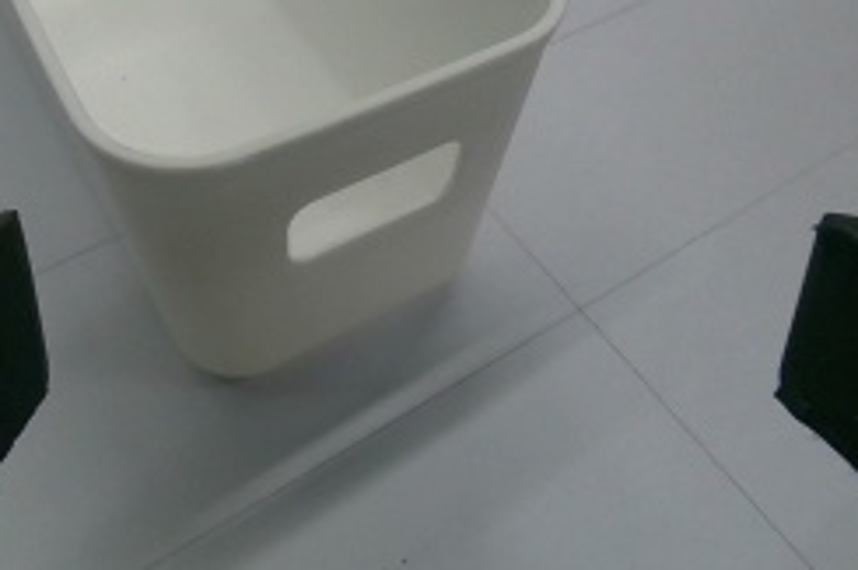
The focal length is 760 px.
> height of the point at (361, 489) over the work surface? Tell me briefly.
It's 0.0 cm up.
